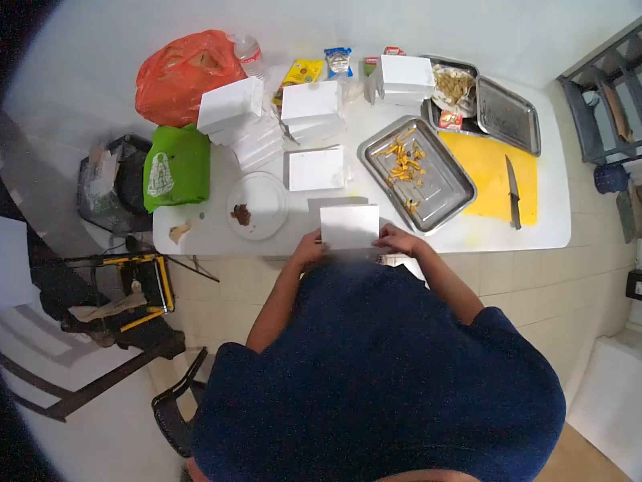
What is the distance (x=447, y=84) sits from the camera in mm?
695

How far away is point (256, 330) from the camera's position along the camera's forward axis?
0.483m

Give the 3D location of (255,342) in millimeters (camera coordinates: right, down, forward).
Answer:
(-135, 201, 455)

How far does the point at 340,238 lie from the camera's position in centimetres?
68.8

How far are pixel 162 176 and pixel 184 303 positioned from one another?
1.292m

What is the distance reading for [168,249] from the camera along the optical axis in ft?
2.756

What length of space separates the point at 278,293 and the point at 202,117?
0.484 metres

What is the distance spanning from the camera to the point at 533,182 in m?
0.669

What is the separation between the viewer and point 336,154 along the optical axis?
0.696m

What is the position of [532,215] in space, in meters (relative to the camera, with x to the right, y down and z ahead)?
(0.774, -0.096, 0.659)

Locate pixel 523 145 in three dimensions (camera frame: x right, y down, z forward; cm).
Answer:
(79.5, -39.3, 68.1)

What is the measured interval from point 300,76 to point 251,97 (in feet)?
1.179

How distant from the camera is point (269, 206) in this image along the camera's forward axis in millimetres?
798

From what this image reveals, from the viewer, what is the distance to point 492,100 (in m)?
0.662

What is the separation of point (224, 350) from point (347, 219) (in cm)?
46.0

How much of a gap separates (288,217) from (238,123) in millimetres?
341

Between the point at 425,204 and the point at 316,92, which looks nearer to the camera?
the point at 316,92

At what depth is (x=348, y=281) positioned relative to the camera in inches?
22.45

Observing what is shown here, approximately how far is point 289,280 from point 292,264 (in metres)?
0.054
